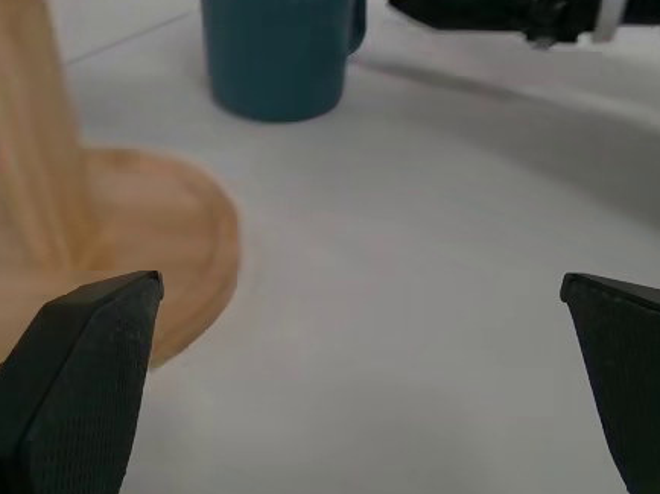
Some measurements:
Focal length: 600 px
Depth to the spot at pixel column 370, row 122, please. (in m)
0.325

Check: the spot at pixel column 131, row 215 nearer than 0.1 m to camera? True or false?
false

